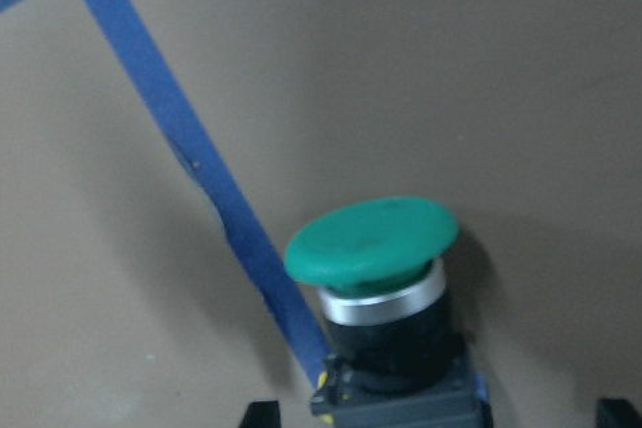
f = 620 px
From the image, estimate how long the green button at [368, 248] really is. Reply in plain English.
Physically, the green button at [368, 248] is about 3.7 cm in length.
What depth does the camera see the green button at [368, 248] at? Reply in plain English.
The camera sees the green button at [368, 248] at a depth of 12.7 cm.
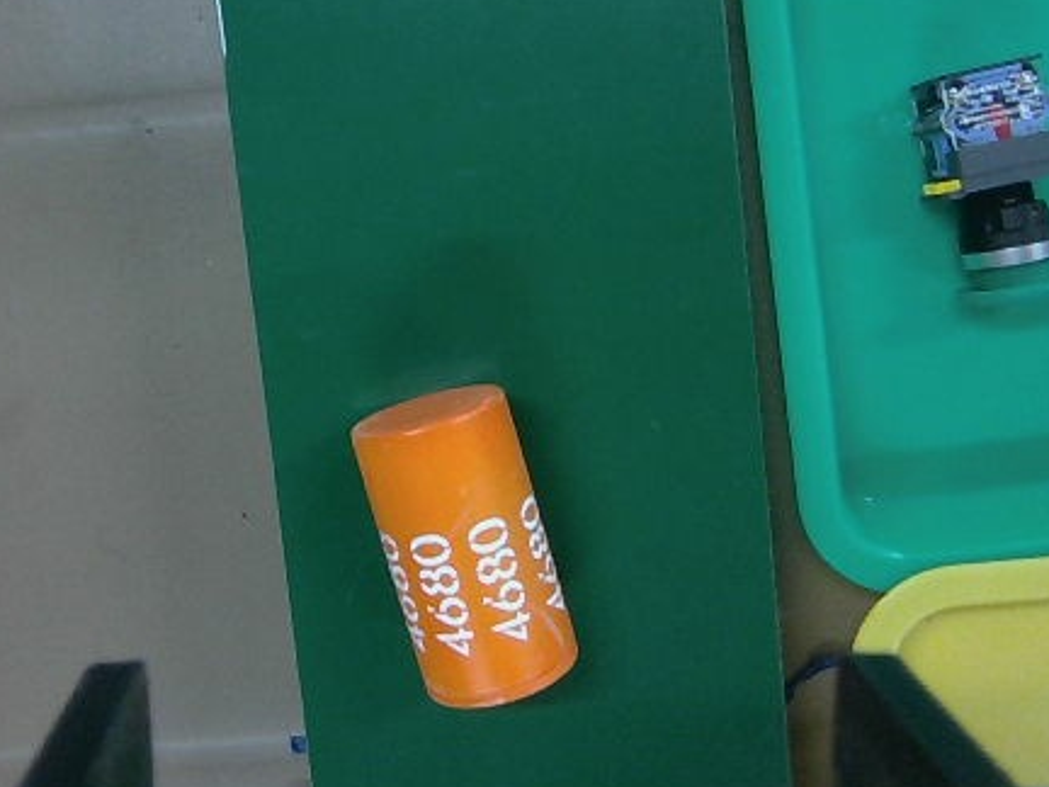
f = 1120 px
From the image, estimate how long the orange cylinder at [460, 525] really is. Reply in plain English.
Physically, the orange cylinder at [460, 525] is about 8.8 cm in length.
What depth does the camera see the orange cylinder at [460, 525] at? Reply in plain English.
The camera sees the orange cylinder at [460, 525] at a depth of 31.0 cm.
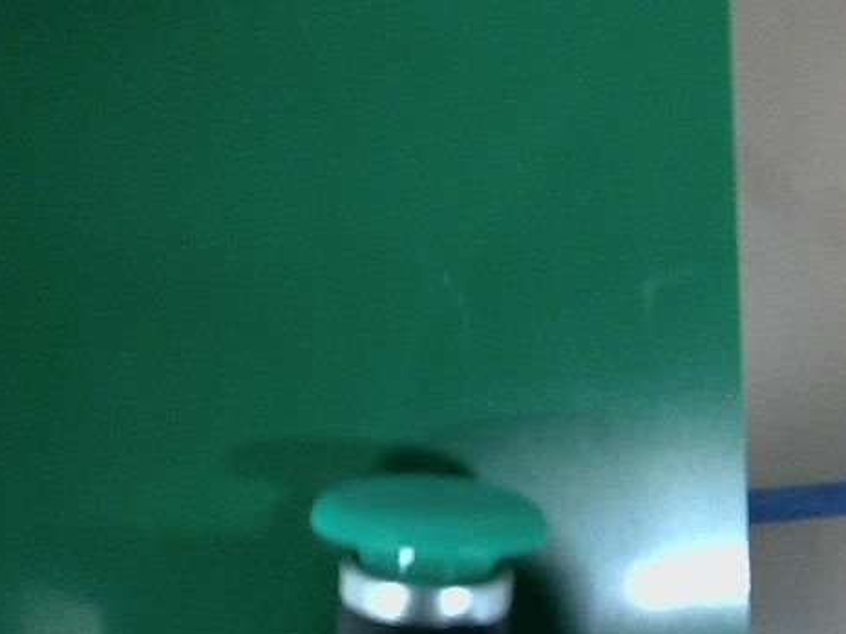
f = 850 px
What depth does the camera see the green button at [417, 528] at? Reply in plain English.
The camera sees the green button at [417, 528] at a depth of 14.0 cm.
